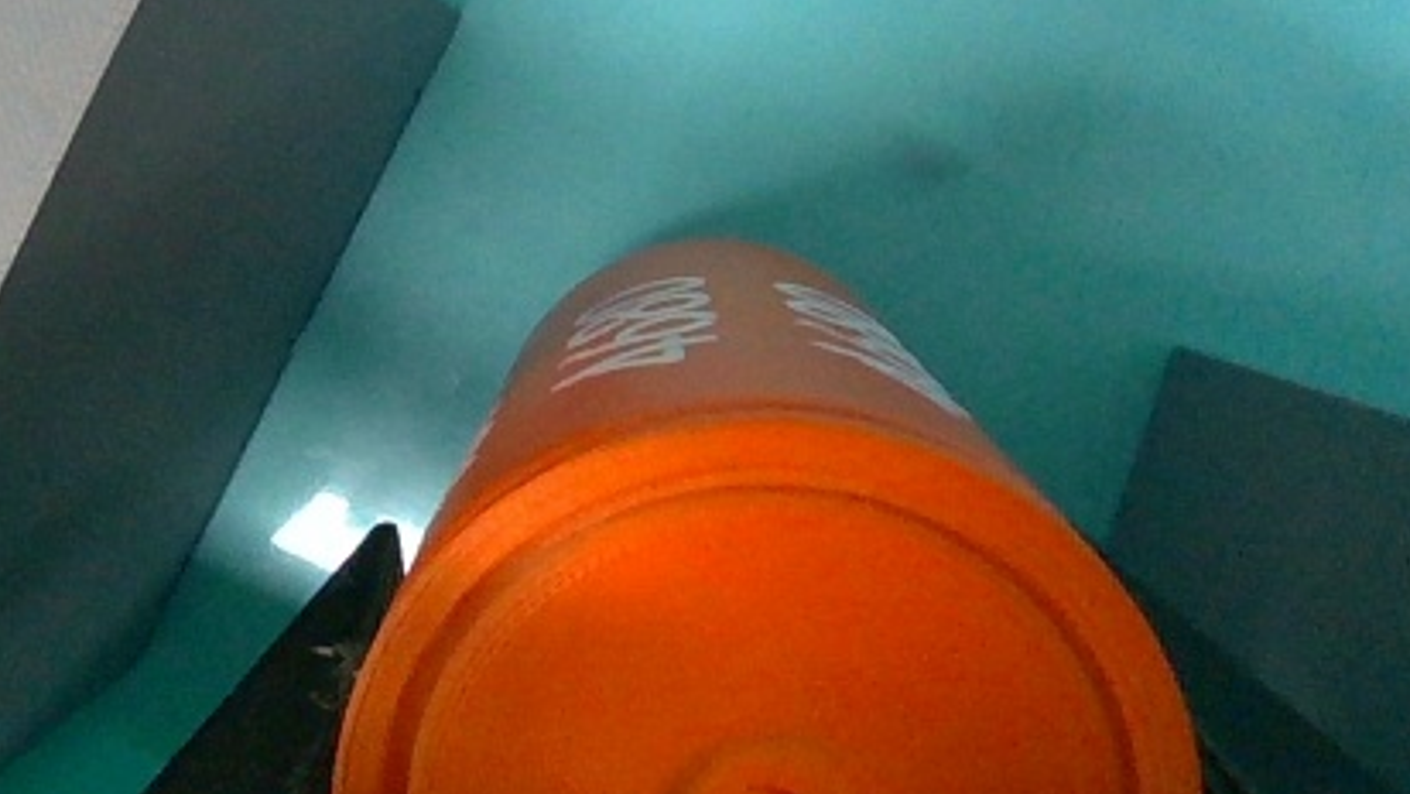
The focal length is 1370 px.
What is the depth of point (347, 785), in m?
0.07
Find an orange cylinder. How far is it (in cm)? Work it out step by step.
Pixel: (768, 747)
Opposite edges: (371, 651), (1158, 651)
Apparent size = 1158 - 371 = 787 px
Real size ≈ 4.0 cm
Distance = focal length × real size / apparent size = 1370 × 4.0 / 787 = 7.0 cm
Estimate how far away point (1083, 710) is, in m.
0.07
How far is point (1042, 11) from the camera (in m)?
0.15
